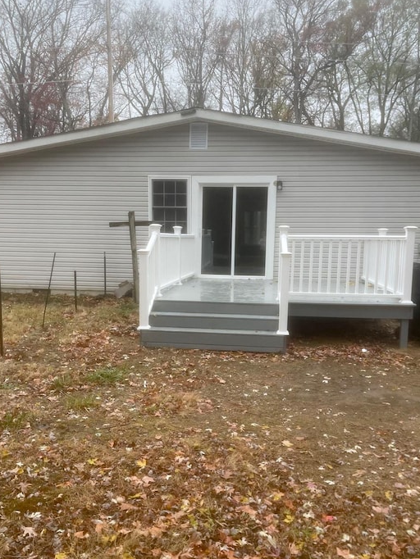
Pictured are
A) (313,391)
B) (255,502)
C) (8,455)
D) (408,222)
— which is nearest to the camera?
(255,502)

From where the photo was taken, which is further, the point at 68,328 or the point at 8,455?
the point at 68,328

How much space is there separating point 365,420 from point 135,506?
2.20 metres

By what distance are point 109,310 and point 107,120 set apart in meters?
15.5

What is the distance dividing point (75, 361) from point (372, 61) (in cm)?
2117

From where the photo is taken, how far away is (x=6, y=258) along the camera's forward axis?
10.0 m

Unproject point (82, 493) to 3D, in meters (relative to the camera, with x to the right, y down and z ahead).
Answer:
(-0.78, 1.30, 2.85)

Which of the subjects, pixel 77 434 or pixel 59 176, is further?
pixel 59 176

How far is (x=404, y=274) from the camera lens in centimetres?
637

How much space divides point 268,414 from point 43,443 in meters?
1.87

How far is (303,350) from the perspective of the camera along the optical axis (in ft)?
20.7

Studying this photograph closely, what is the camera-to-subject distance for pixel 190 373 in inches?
206

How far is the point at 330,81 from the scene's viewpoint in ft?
71.4

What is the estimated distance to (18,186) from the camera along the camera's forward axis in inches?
387

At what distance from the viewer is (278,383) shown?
4.99 metres

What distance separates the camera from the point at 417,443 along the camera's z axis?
3.57 metres

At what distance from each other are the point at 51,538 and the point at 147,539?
498 mm

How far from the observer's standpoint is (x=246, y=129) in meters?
9.08

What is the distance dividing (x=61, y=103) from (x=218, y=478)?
23152 mm

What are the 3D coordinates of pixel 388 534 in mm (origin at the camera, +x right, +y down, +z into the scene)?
(941, 1345, 2495)

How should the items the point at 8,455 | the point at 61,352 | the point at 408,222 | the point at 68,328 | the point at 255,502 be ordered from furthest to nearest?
the point at 408,222 → the point at 68,328 → the point at 61,352 → the point at 8,455 → the point at 255,502

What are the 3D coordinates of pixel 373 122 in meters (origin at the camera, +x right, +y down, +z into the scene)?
(7.71, -7.40, 22.81)

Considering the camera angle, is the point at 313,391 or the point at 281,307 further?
the point at 281,307
